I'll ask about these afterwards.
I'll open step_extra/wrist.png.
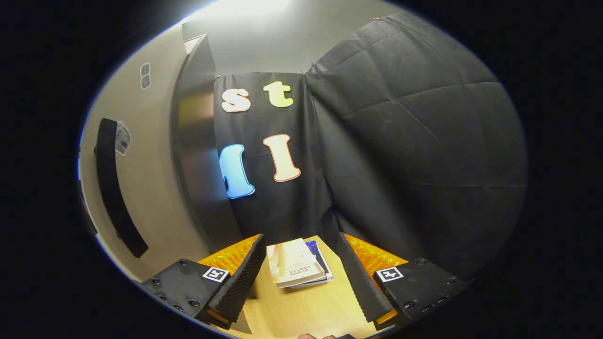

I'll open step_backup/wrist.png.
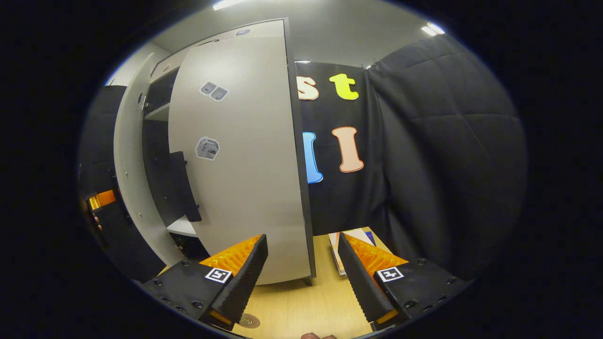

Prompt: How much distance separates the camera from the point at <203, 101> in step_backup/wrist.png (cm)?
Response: around 22 cm

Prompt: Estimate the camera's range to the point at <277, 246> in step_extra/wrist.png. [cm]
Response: around 60 cm

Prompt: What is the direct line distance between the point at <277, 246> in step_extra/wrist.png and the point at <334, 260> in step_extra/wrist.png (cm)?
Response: around 27 cm

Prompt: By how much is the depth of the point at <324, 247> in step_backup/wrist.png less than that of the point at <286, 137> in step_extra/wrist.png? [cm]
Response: 22 cm

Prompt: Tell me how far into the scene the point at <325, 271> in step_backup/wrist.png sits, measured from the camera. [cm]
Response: around 53 cm

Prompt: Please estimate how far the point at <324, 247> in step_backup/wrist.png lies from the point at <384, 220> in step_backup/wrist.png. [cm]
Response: around 53 cm

